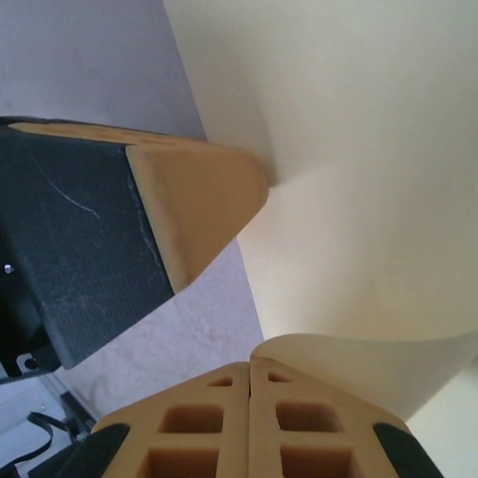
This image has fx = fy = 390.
[INFO] the paper sheet at pixel [407, 123] forward offset from the fingertips along the gripper's pointing direction: 1.7 cm
[INFO] the paper sheet at pixel [407, 123] alignment move from the tool axis: right: 3.3 cm, up: 5.6 cm
